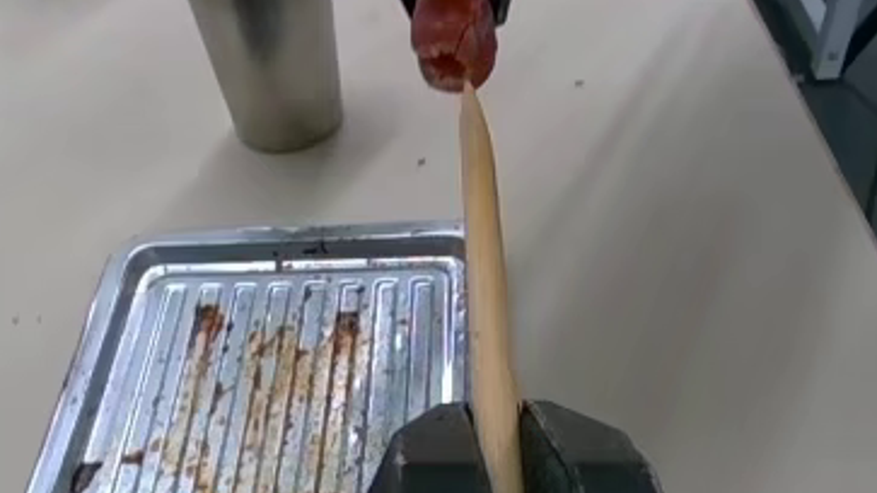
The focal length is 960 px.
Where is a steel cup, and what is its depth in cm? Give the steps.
Location: (257, 18)
Edge pixels: (198, 27), (333, 17)
Size in pixels = √((333 - 198)² + (27 - 17)²) = 135 px
Physical size ≈ 5.0 cm
Distance = focal length · physical size / size in pixels = 960 · 5.0 / 135 = 35.6 cm
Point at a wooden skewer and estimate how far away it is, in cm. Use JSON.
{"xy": [486, 274], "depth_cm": 12.0}
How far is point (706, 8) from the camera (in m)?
0.438
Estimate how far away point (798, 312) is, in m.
0.309
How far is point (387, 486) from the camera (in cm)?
7.5
